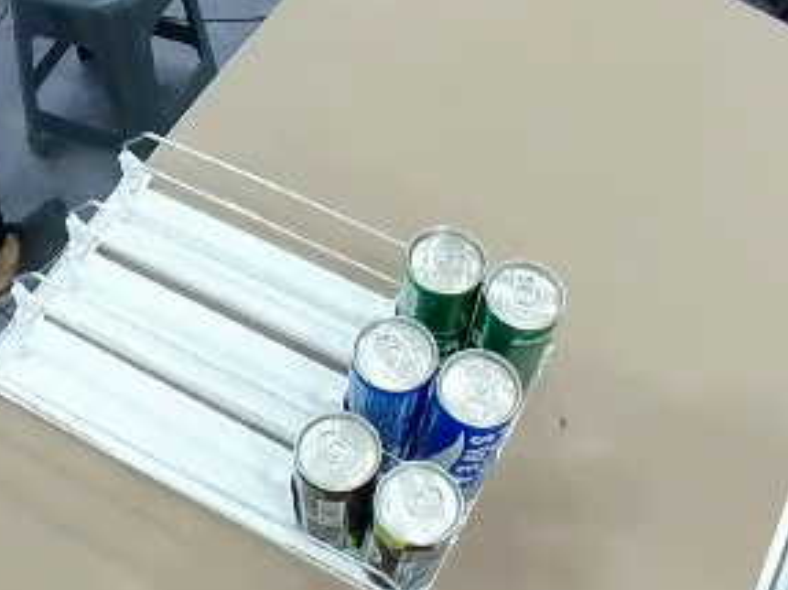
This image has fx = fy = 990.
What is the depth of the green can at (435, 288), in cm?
62.7
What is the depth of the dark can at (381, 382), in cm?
58.2
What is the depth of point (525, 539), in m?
0.68
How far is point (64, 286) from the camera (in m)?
0.77
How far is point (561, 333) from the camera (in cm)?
75.0
